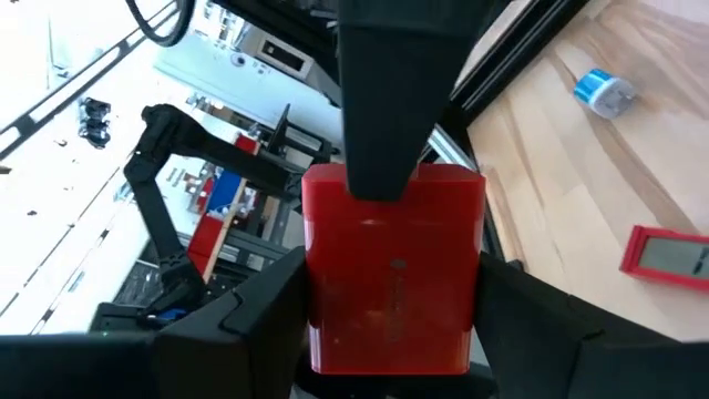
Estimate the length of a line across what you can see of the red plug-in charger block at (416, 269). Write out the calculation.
Real span ≈ 4.2 cm
Edges: (308, 269), (476, 269)
Apparent span = 476 − 308 = 168 px
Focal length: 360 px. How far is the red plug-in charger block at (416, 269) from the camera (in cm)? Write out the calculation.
Depth = focal length × real span / apparent span = 360 × 4.2 / 168 = 9.0 cm
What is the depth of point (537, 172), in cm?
36.9
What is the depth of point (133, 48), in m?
3.141
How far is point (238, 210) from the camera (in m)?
3.433
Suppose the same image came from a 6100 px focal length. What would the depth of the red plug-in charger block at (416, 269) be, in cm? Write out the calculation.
Depth = focal length × real span / apparent span = 6100 × 4.2 / 168 = 152.5 cm
